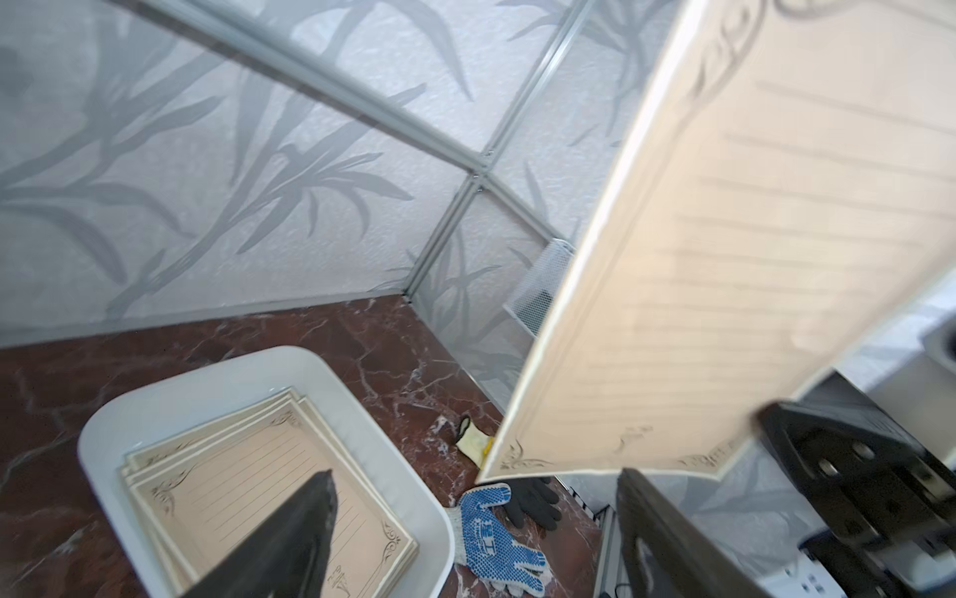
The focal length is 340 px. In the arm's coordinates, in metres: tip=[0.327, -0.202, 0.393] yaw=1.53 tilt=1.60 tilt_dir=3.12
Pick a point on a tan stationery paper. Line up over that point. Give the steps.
Tan stationery paper: at (772, 229)
Spot straight below the gripper: below the image
Offset right in the image: about 0.069 m
Offset up in the image: about 0.066 m
Image right, in the arm's axes = (cos(yaw), sin(yaw)) = (cos(1.53), sin(1.53)) = (0.041, 0.999)
Image up, in the arm's axes = (-sin(yaw), cos(yaw)) = (-0.999, 0.041)
Move = offset right * image right + offset up * image up = 0.069 * (0.041, 0.999) + 0.066 * (-0.999, 0.041) = (-0.063, 0.072) m
New position = tip + move = (0.327, -0.202) + (-0.063, 0.072) = (0.264, -0.130) m
Distance to move = sqrt((-0.063)^2 + 0.072^2) = 0.096 m
Lined up already (within 0.02 m)? 0.096 >= 0.02, so no
